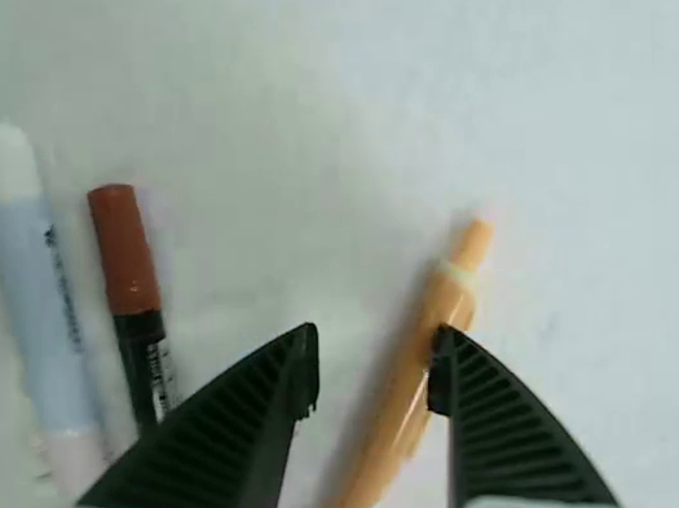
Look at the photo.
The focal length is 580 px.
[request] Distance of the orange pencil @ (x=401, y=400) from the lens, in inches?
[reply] That's 6.7 inches.
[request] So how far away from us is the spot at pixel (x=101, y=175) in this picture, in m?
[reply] I'd say 0.154 metres.
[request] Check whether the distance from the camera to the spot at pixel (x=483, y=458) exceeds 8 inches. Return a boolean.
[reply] false
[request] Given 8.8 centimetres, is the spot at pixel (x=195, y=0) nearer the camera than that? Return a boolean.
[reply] false
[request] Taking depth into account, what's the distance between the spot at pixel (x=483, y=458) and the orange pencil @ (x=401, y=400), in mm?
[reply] Approximately 77 millimetres.
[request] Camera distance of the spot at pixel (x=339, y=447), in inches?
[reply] The camera is 7.0 inches from the spot at pixel (x=339, y=447).
